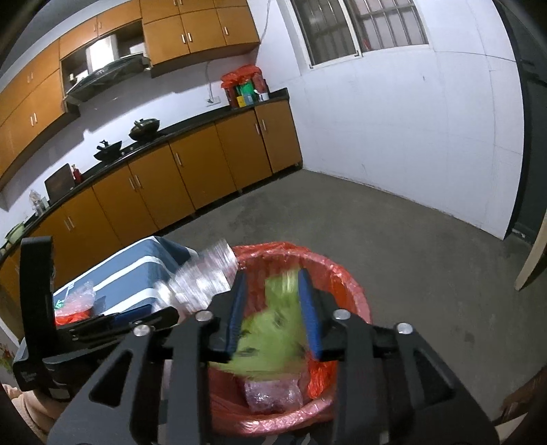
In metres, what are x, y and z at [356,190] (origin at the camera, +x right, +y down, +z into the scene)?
(0.624, -0.241, 1.481)

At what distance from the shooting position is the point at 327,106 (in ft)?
4.704

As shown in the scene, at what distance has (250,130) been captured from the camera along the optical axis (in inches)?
67.93

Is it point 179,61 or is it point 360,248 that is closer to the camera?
point 360,248

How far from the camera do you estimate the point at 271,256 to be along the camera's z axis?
33.4 cm

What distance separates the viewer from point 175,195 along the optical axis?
1607mm

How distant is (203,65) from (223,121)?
3.041 ft

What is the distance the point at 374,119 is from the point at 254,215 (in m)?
1.086

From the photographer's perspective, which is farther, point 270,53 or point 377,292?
point 270,53

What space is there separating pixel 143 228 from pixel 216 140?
0.978m

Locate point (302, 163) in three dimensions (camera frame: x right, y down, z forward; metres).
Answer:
(0.306, -0.607, 2.104)

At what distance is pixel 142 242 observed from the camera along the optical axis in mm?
502

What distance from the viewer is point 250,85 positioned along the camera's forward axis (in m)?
1.832

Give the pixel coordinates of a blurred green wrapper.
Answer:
[270, 332]

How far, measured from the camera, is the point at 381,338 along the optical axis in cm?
6.2

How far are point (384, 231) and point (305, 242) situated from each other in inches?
17.31

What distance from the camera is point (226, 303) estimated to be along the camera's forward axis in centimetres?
8.7

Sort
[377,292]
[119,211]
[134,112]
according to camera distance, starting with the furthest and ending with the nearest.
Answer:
[134,112] → [119,211] → [377,292]
